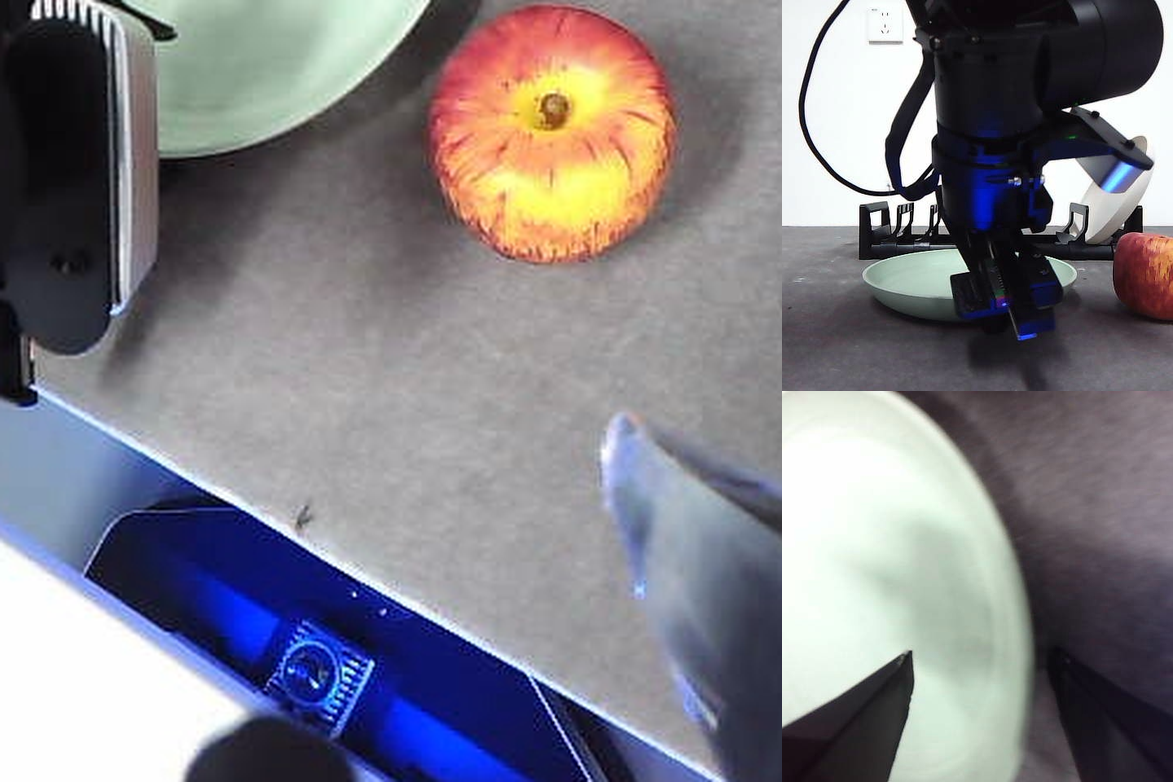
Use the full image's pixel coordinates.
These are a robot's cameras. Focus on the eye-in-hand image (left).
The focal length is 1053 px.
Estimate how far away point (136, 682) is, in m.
0.34
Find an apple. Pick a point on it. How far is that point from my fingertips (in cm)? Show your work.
Where the fingertips would meet: at (252, 443), depth ≈ 13.4 cm
Apple: at (551, 134), depth ≈ 28.8 cm
Forward = object depth − fingertip depth = 28.8 − 13.4 = 15.4 cm
Right of the fingertips ≈ 8.1 cm
Down from the fingertips ≈ -5.5 cm
Total distance = √(forward² + right² + down²) = √(15.4² + 8.1² + (-5.5)²) = 18.2 cm
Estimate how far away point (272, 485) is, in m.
0.35
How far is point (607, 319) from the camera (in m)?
0.33
